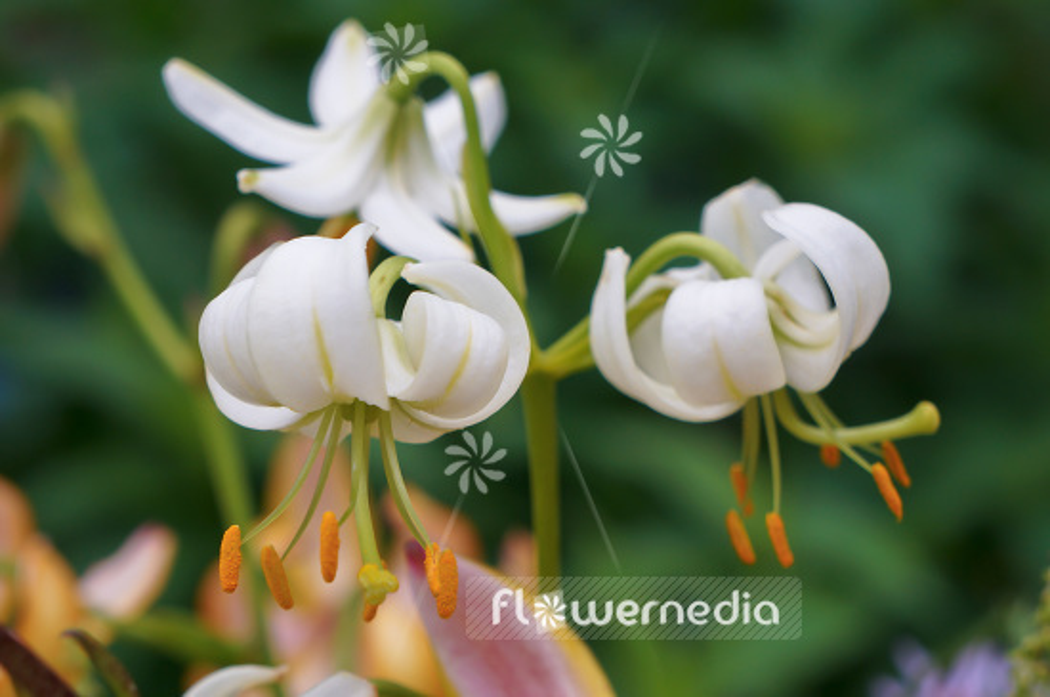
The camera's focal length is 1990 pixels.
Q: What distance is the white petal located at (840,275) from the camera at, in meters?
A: 0.225 meters
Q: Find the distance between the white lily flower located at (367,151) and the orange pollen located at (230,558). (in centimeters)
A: 7.0 centimeters
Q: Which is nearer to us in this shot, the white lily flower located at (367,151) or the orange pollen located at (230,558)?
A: the orange pollen
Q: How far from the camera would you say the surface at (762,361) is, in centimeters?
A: 22.9 centimeters
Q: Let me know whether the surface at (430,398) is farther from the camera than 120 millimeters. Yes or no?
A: yes
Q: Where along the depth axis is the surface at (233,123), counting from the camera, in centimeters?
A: 27.6 centimeters
